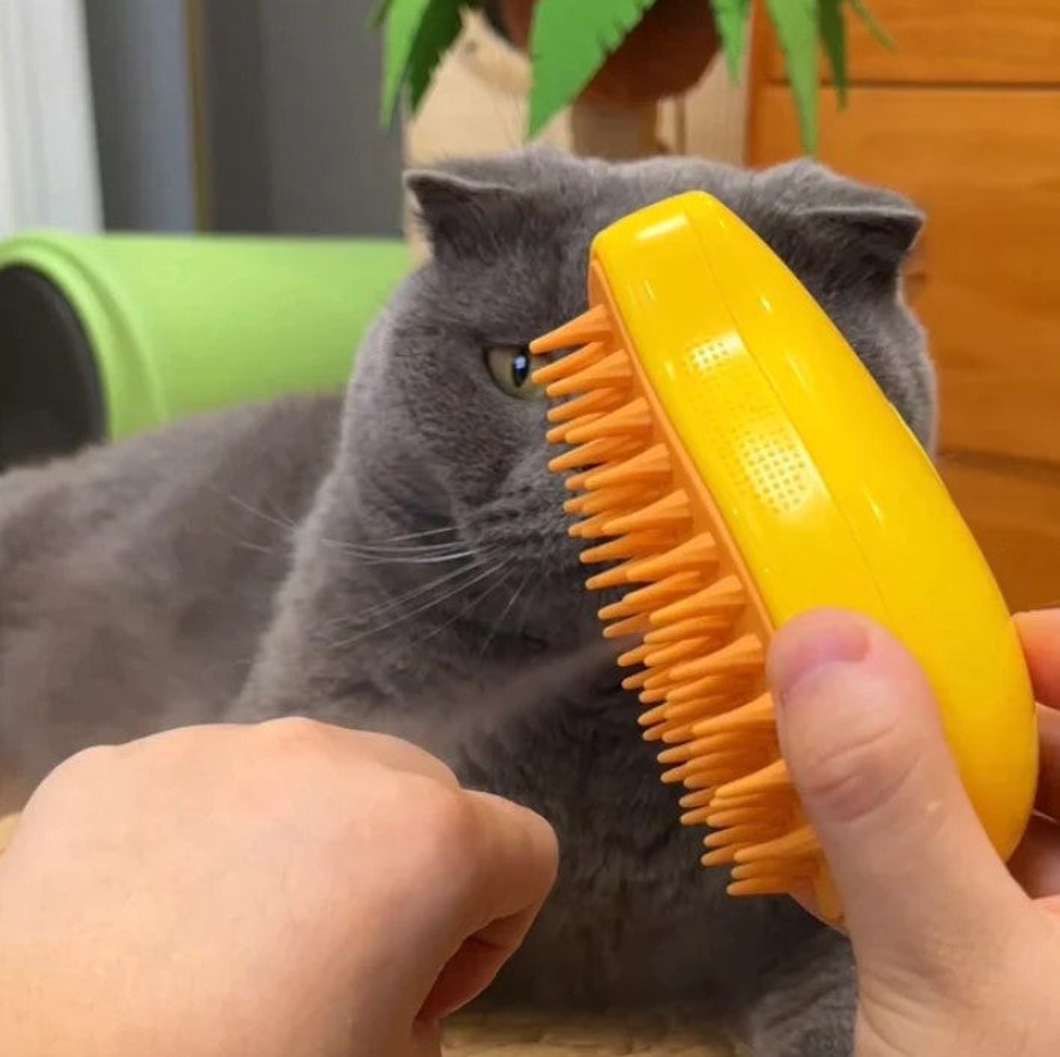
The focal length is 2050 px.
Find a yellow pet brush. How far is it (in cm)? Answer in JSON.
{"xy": [764, 527], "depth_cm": 30.7}
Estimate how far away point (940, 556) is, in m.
0.31
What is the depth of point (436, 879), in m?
0.30
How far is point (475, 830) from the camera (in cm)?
30.7
